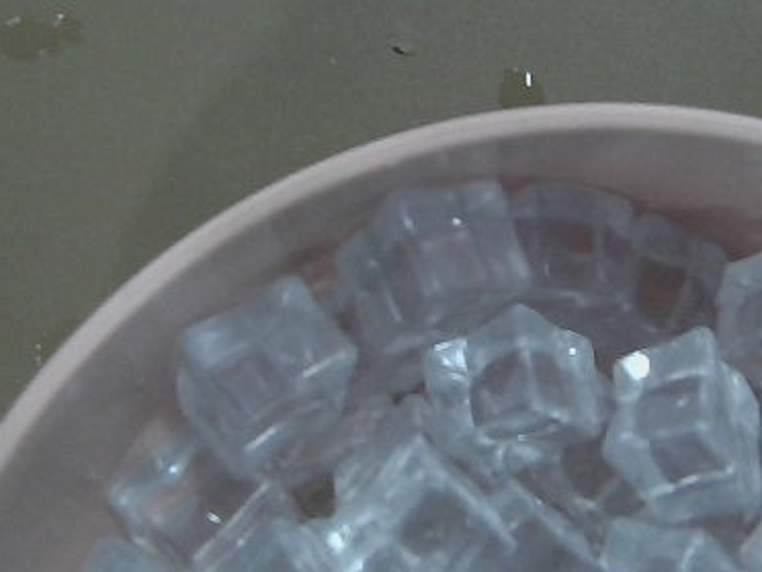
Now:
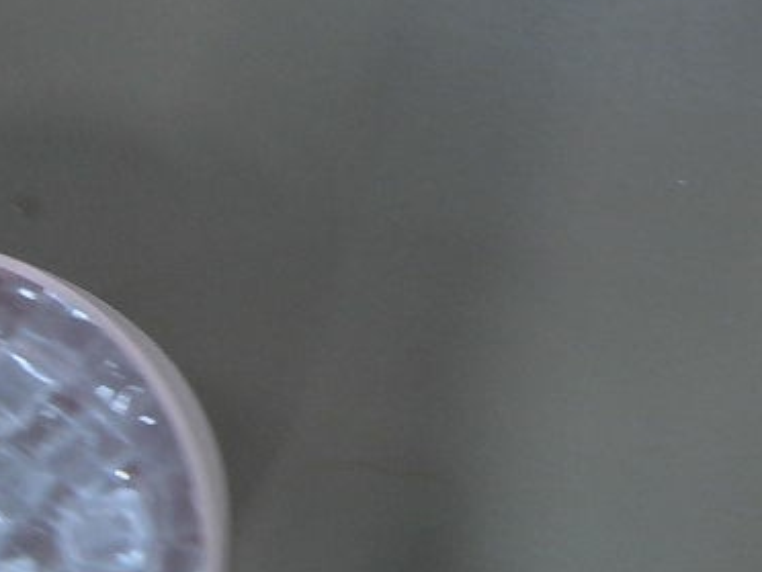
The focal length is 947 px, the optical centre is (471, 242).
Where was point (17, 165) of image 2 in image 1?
[504, 20]
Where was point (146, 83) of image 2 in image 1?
out of view
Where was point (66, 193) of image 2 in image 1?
[587, 73]
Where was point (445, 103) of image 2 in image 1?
out of view
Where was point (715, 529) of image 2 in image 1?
out of view
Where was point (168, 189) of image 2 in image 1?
[761, 76]
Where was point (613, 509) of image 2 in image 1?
out of view
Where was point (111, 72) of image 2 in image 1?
out of view
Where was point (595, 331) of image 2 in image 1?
out of view
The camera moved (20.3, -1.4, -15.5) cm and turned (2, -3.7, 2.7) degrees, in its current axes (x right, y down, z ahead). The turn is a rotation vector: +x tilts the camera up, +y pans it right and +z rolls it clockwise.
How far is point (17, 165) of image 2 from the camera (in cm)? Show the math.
Same point in image 1: (504, 20)
Lens distortion: small
With the camera's turn undone = (504, 20) rotated by (-2, 3.7, -2.7) degrees = (555, 51)
Parallax in x = 555 - 17 = 538 px
Pixels from centre = 555 - 471 = 84 px
Depth = (focal length * move right - pixels from centre * move ahead) / parallax = (947 * 20.3 - 84 * (-15.5)) / 538 = (19224.1 - (-1302)) / 538 = 20526.1 / 538 = 38.2 cm
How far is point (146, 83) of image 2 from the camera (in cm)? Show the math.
Same point in image 1: out of view, so can't triangulate
Estimated depth ~ 38.0 cm
